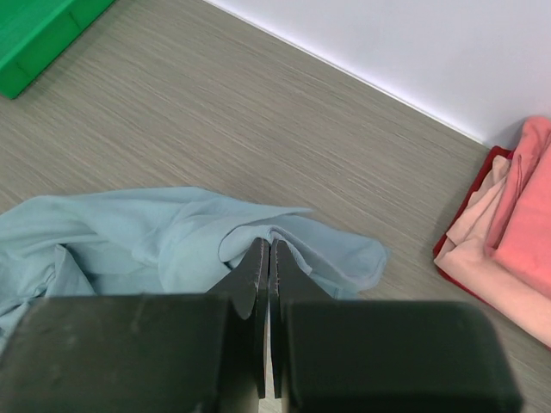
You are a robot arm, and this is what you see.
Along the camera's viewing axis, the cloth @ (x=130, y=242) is 17 in out.
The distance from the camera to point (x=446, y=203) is 19 in.
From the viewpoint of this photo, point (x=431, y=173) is 20 in away.
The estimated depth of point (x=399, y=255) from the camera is 18 in.
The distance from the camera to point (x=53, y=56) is 23 in.
